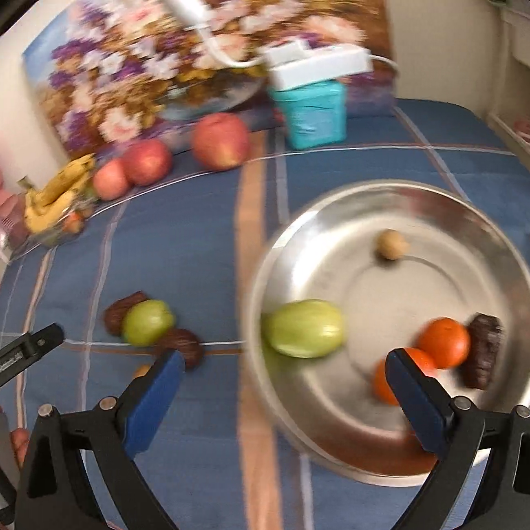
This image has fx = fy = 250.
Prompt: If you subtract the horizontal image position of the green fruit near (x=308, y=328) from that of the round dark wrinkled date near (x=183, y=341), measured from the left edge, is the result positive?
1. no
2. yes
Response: 1

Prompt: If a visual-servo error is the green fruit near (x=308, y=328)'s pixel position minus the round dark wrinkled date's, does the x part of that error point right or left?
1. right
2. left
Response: 1

